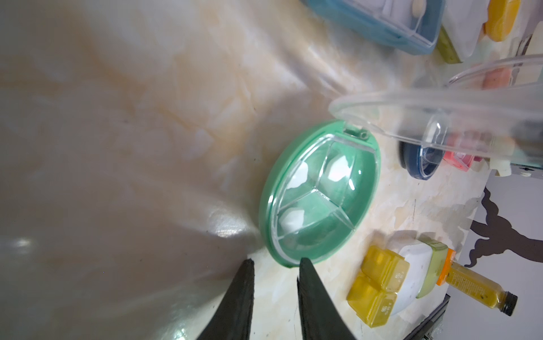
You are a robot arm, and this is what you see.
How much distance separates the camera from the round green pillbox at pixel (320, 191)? 10.1cm
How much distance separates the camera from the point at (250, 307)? 8.6cm
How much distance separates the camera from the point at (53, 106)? 4.7cm
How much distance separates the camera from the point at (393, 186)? 17.2cm
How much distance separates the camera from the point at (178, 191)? 6.8cm
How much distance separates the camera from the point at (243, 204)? 8.4cm
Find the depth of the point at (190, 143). 6.6cm
